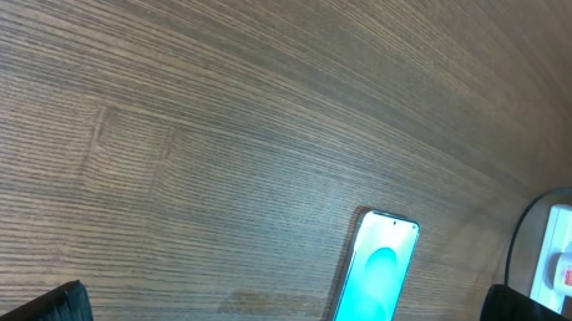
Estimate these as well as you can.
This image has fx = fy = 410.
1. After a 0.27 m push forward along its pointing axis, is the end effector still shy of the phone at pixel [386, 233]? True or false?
False.
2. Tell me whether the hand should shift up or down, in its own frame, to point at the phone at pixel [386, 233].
Down.
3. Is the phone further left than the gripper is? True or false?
False.
